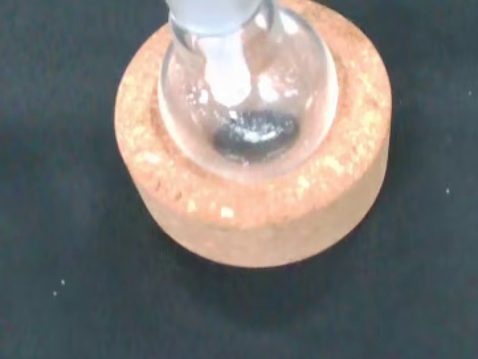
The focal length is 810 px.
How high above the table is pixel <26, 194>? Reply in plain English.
Pixel <26, 194> is 0.0 centimetres above the table.
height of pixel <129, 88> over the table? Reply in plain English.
Relative to the table, the height of pixel <129, 88> is 2.9 centimetres.
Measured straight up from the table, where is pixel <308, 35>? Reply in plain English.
Pixel <308, 35> is 4.7 centimetres above the table.
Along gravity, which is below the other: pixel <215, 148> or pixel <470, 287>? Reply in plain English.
The one that's lower is pixel <470, 287>.
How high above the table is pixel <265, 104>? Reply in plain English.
Pixel <265, 104> is 4.1 centimetres above the table.
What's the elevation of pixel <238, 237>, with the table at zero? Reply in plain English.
Relative to the table, the height of pixel <238, 237> is 2.2 centimetres.
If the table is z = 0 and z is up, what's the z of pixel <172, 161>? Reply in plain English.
Relative to the table, the height of pixel <172, 161> is 3.0 centimetres.
